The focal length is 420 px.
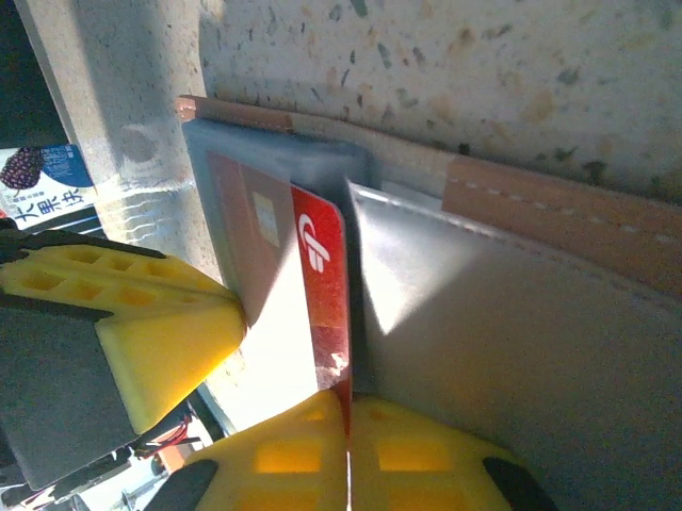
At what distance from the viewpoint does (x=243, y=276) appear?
0.383ft

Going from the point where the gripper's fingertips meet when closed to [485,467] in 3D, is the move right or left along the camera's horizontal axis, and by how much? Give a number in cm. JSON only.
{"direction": "right", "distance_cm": 1.9}

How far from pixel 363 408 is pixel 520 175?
0.172 feet

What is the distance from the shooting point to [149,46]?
0.15 m

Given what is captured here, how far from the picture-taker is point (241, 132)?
93 millimetres

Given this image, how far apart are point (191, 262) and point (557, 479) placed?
0.638 ft

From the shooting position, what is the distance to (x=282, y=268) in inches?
3.56

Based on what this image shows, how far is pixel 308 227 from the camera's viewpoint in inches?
2.89

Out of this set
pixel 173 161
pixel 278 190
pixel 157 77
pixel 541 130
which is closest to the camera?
pixel 541 130

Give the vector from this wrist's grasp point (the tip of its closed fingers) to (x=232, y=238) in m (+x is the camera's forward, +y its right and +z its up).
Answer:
(0.018, -0.031, 0.040)

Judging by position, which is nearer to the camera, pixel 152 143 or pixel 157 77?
pixel 157 77

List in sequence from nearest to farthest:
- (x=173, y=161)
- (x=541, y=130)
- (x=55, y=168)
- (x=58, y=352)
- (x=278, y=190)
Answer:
(x=541, y=130) → (x=278, y=190) → (x=58, y=352) → (x=173, y=161) → (x=55, y=168)

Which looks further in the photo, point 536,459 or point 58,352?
point 58,352

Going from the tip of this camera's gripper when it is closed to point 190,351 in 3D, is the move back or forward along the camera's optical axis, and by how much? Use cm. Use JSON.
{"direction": "forward", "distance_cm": 2.2}

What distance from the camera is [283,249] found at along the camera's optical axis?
3.38 inches

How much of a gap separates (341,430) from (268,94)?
2.89 inches

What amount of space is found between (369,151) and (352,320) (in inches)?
1.28

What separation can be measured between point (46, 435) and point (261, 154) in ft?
0.30

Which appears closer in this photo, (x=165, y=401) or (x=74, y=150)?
(x=165, y=401)

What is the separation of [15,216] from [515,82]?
492 mm

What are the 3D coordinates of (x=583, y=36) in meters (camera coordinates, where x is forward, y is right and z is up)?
(0.042, 0.025, 0.023)

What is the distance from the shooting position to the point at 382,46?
0.209ft

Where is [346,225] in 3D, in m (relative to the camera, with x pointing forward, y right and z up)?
(0.072, 0.001, 0.006)

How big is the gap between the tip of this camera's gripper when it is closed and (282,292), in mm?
31

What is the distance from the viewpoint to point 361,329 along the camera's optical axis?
82 mm

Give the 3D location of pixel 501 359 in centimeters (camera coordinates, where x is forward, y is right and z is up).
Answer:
(5.8, 2.2, -1.4)

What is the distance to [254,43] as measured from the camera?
3.63 inches
